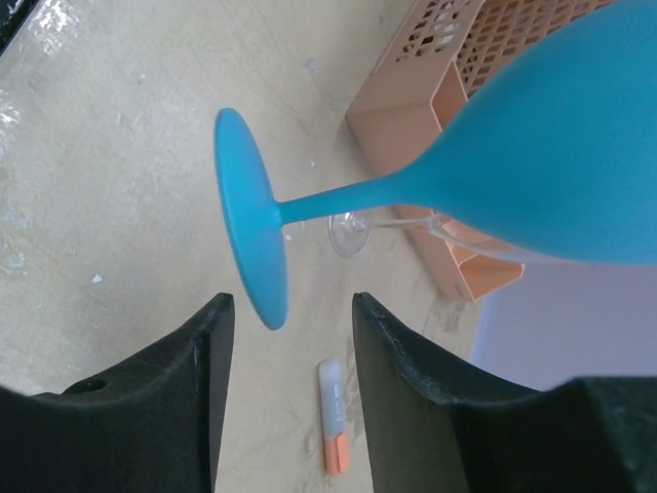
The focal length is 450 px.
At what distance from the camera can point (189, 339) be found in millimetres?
98

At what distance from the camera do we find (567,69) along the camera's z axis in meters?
0.120

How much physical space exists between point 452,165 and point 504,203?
0.019 metres

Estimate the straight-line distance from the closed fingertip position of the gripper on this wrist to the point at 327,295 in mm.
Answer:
282

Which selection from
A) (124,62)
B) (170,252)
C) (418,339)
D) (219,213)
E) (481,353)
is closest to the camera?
(418,339)

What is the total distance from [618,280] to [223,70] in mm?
652

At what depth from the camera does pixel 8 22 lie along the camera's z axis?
0.212 metres

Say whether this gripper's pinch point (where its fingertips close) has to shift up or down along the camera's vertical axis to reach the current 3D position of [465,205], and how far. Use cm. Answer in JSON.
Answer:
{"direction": "up", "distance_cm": 3.0}

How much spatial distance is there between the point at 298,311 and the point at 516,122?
0.977ft

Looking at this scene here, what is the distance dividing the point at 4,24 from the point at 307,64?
232 millimetres

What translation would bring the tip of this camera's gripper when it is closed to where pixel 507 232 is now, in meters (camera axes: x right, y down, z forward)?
(0.067, -0.022, -0.009)

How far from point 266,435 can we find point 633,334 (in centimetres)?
55.2

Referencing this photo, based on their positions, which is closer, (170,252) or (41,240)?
(41,240)

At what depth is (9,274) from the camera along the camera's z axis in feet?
0.720

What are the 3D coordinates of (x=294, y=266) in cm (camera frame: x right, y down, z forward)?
(-3.1, 1.8, 39.0)

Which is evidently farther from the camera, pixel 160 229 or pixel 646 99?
pixel 160 229

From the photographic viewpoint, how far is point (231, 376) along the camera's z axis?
341mm

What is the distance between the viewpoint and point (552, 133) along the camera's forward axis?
12.1cm

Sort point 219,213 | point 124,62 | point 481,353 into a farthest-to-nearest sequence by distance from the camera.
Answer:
point 481,353, point 219,213, point 124,62

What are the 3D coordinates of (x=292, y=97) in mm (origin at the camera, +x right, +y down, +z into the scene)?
(-31, -126, 376)

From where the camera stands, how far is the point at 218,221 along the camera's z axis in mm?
323

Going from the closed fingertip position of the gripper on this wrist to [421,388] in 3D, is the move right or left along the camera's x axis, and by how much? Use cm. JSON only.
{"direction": "right", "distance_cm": 2.7}

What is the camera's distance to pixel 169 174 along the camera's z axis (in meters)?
0.290

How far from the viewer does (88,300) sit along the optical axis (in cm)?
25.2

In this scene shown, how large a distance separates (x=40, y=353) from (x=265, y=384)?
0.182 metres

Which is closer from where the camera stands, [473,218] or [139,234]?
[473,218]

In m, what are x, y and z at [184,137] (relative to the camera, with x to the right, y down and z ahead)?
(-0.098, -0.074, 0.297)
